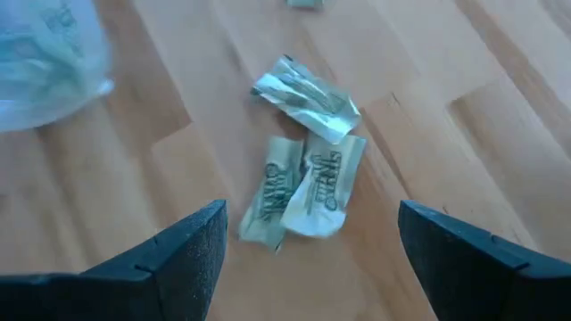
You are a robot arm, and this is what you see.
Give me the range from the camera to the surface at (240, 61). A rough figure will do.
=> Somewhere near 0.18 m.
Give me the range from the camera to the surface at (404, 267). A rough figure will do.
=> Somewhere near 0.15 m.
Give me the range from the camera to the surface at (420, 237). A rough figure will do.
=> Somewhere near 0.09 m.
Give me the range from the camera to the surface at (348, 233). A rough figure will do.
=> Somewhere near 0.16 m.
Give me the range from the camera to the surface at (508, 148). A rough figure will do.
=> Somewhere near 0.16 m.
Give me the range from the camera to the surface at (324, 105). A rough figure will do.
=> Somewhere near 0.17 m.
